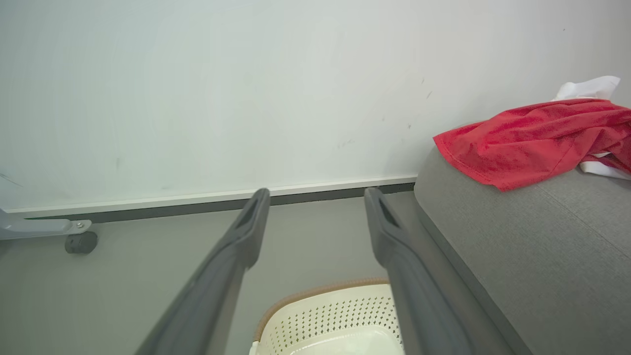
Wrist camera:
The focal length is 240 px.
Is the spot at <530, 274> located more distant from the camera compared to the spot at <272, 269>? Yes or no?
no

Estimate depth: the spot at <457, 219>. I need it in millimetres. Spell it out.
five hundred twenty-seven millimetres

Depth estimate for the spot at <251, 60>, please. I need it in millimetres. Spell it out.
four hundred ninety-six millimetres

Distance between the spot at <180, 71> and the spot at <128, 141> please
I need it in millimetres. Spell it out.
two hundred twelve millimetres

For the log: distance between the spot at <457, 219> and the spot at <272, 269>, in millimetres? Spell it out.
four hundred forty-eight millimetres

